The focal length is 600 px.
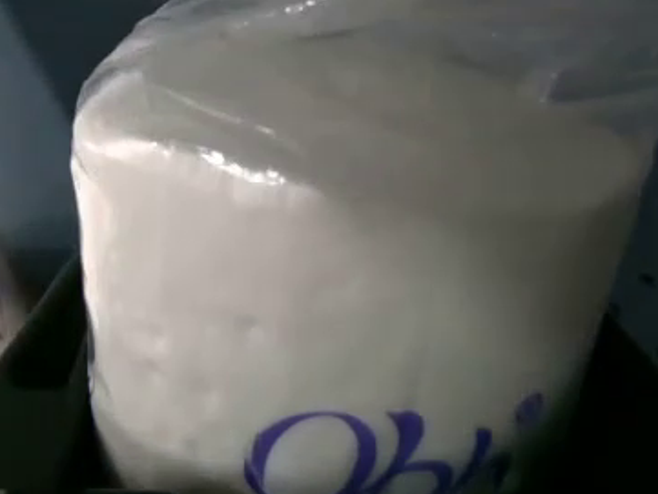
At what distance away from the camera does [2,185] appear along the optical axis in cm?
37.8

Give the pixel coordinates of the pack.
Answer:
(369, 270)

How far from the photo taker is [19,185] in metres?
0.379

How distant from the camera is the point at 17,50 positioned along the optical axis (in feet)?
1.487

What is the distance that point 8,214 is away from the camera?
1.198 ft

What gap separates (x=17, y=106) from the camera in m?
0.419
